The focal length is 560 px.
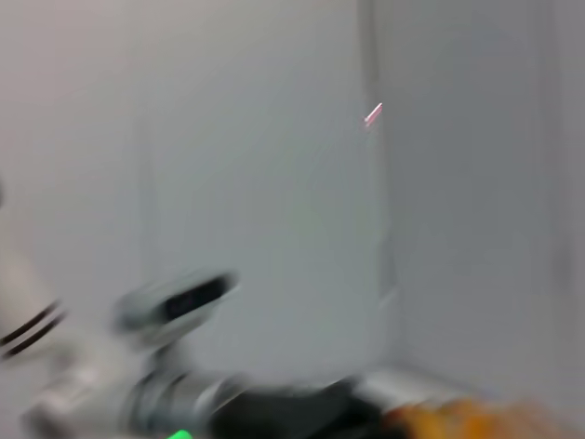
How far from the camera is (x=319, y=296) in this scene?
0.981 meters

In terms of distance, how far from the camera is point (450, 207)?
2.806 ft

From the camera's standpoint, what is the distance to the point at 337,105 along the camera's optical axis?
97.6cm

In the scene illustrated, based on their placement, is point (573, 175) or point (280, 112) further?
point (280, 112)

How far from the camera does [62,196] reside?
834 millimetres

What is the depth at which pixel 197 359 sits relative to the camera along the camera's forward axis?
909 mm

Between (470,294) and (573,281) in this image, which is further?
(470,294)

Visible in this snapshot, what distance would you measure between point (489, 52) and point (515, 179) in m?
0.172

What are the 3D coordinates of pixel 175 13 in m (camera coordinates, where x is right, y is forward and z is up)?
(-0.180, 0.877, 0.317)

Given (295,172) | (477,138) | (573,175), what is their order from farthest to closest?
(295,172) > (477,138) > (573,175)

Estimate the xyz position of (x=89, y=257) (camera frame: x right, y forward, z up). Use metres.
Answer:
(-0.302, 0.849, -0.056)

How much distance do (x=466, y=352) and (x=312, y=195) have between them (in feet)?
1.158

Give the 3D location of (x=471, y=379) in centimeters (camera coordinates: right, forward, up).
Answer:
(26.9, 84.6, -24.1)

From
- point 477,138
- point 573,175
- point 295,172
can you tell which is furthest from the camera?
point 295,172

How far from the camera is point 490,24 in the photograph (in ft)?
2.410

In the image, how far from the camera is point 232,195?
92.2cm

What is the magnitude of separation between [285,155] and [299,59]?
16.2 cm

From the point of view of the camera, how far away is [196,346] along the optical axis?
2.980 ft

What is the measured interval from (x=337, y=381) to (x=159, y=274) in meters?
0.363

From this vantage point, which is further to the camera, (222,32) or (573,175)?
(222,32)

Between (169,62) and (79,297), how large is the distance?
0.381 metres

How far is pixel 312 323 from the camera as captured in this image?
3.211 ft

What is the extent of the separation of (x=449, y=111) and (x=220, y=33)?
1.241 ft
